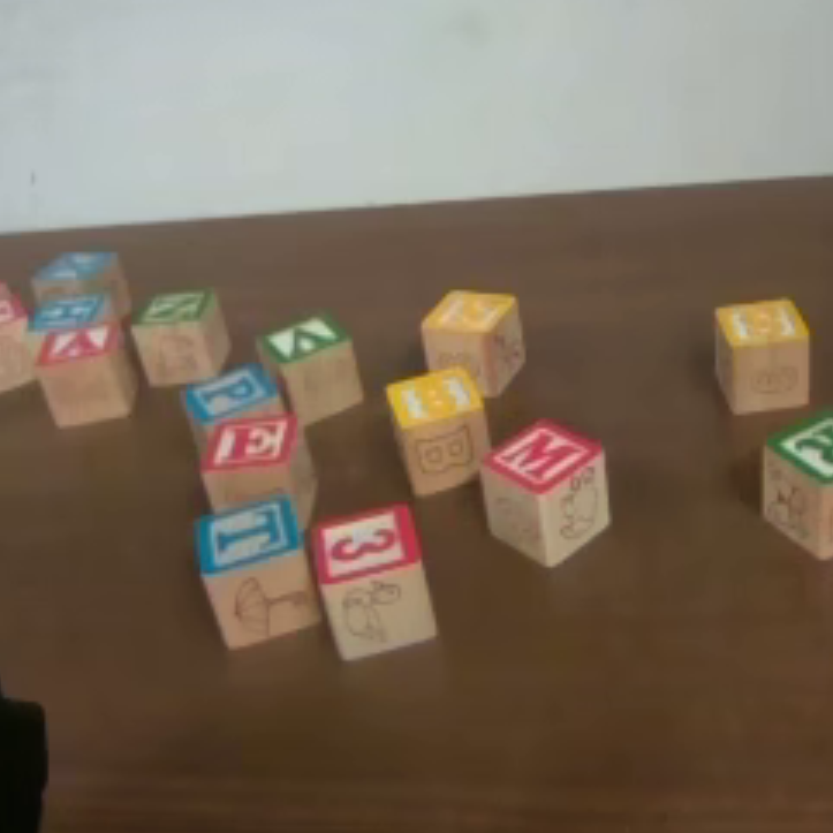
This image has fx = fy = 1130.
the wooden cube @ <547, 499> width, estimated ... 0.041 m.
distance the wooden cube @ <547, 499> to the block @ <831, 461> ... 0.089 m.
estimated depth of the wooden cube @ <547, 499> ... 0.352 m.
